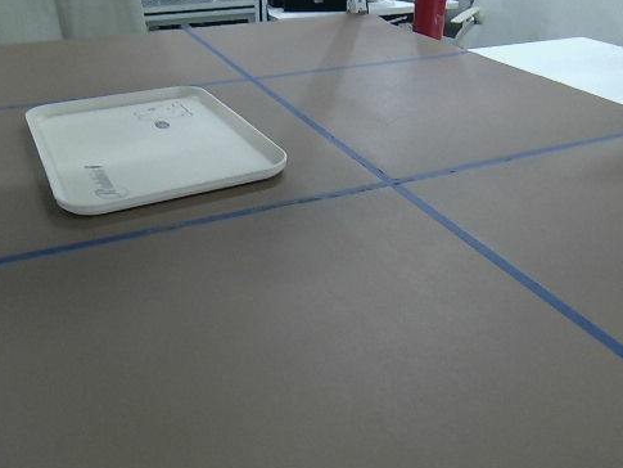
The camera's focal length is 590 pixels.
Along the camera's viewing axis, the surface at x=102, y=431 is 12.1 inches out.
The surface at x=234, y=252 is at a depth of 18.2 inches.
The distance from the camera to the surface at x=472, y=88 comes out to 33.2 inches.
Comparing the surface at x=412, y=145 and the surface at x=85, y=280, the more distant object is the surface at x=412, y=145.
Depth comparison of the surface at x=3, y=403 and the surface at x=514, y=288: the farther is the surface at x=514, y=288.
